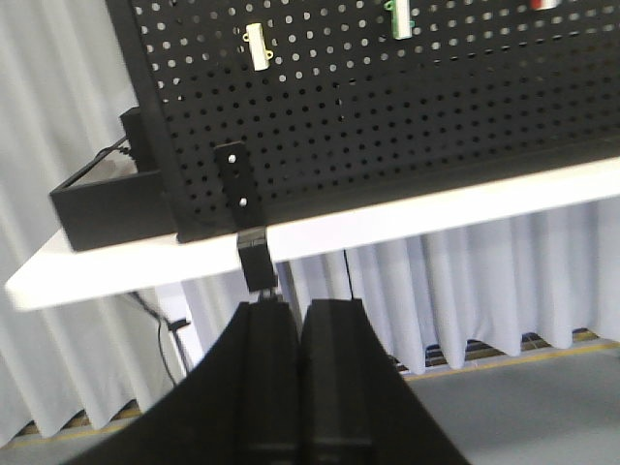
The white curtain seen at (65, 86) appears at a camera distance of 1.179 meters.
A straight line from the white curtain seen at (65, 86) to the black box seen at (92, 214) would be 0.807 meters long.
